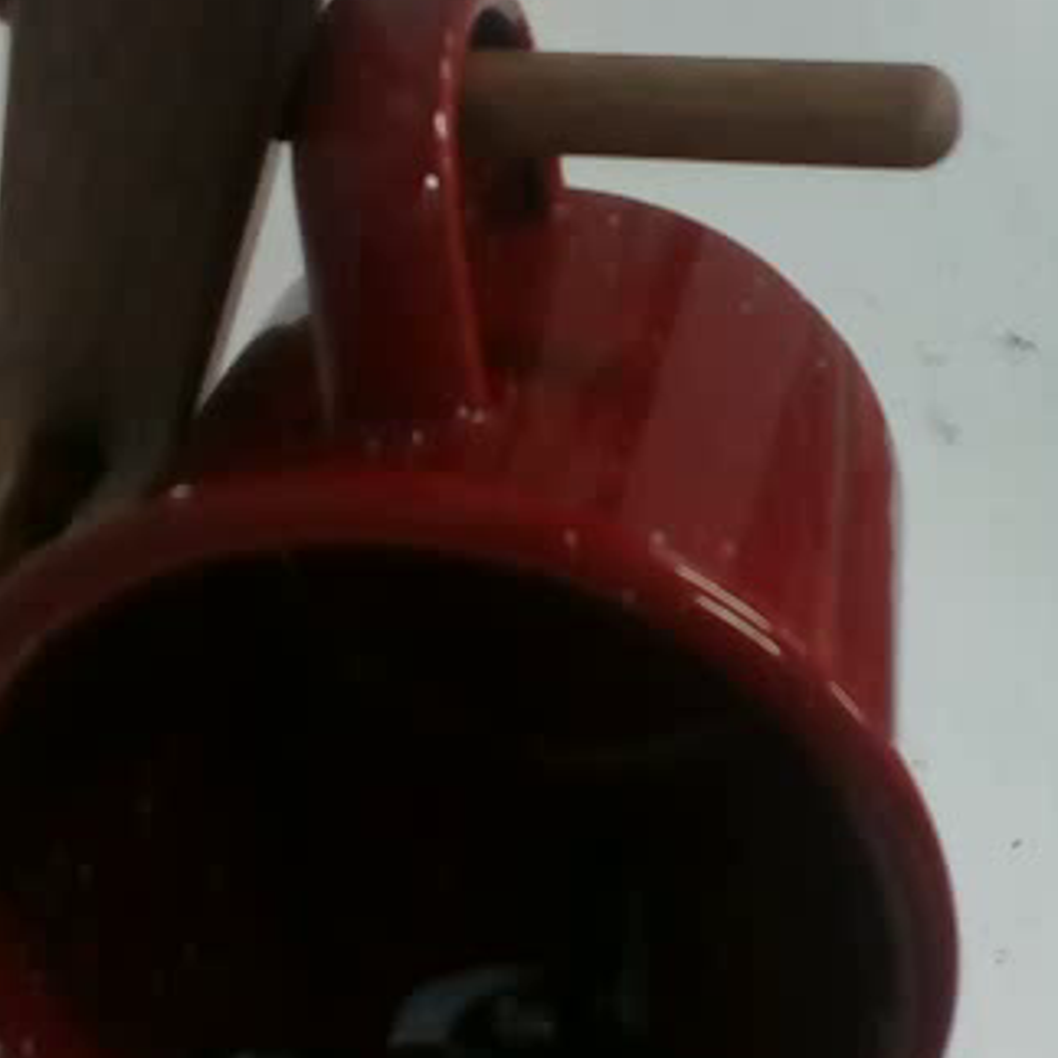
(1) How long is the wooden peg at (745,109) please (m)? A rough figure will do. Return JSON.
Solution: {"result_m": 0.04}
(2) Q: distance between the wooden peg at (745,109) and the red mug at (587,538) (m)? A rough figure will do. Return JSON.
Solution: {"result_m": 0.04}
(3) Looking at this photo, what's the depth of the wooden peg at (745,109) (m)? A rough figure will do. Return JSON.
Solution: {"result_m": 0.17}
